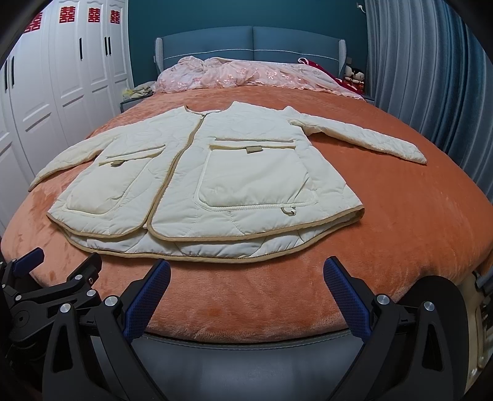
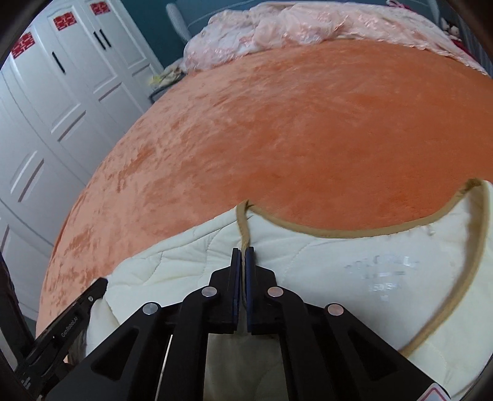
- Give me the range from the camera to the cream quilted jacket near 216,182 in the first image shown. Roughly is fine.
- 25 centimetres
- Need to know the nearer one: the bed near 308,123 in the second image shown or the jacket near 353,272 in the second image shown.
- The jacket
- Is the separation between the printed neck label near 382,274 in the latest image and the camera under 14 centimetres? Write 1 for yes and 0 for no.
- 1
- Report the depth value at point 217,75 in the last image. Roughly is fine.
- 50 centimetres
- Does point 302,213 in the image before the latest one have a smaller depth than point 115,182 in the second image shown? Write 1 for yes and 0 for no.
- 1
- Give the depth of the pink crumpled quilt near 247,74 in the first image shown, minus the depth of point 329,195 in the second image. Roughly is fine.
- 105 centimetres
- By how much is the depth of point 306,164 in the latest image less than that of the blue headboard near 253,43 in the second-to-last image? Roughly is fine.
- 117 centimetres
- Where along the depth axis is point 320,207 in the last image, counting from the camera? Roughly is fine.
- 12 centimetres
